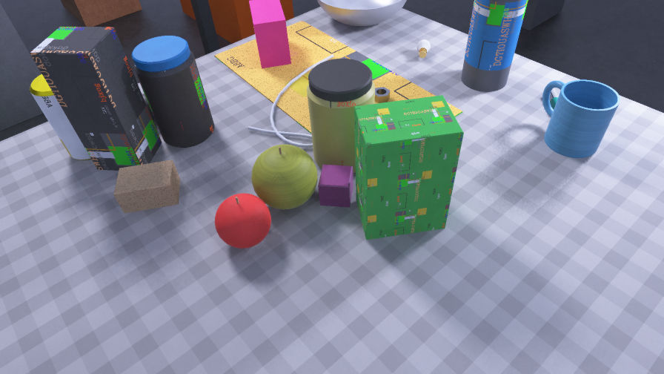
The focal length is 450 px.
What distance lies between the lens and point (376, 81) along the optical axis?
0.79 meters

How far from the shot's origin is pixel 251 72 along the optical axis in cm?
82.9

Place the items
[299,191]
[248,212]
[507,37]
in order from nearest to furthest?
[248,212] < [299,191] < [507,37]

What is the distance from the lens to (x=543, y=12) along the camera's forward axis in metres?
2.35

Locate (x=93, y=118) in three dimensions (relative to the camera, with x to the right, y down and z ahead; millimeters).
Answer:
(-314, -90, 593)

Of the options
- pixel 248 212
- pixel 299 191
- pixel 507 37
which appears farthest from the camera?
pixel 507 37

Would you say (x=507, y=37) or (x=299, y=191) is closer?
(x=299, y=191)

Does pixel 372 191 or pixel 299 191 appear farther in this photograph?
pixel 299 191

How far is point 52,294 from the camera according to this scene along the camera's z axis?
1.698ft

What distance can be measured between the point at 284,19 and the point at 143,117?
0.985ft

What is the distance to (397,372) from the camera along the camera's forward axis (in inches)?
17.13

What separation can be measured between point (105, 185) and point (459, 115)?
539 millimetres

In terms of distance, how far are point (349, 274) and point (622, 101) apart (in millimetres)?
537

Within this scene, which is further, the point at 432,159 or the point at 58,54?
the point at 58,54

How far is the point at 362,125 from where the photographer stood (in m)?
0.46

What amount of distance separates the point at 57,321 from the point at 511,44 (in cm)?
71.3

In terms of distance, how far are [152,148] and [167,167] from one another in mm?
90

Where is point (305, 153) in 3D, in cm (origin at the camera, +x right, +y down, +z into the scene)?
(-3.3, -4.2, 56.8)

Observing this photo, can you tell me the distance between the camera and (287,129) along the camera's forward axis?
27.93 inches

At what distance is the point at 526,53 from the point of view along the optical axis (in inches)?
86.99

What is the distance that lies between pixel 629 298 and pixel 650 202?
159 mm

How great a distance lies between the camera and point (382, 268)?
51.9 cm

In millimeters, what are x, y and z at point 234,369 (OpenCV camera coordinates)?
(-96, 180, 446)
